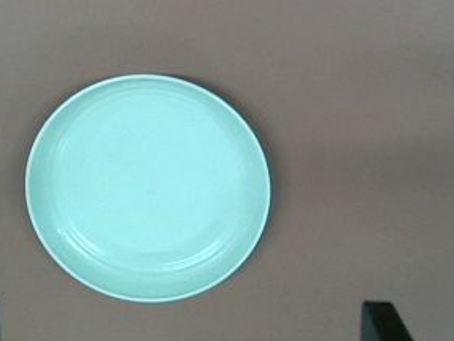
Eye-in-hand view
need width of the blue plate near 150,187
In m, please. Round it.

Something like 0.20 metres.

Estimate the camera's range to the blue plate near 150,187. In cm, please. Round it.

Its depth is about 52 centimetres.

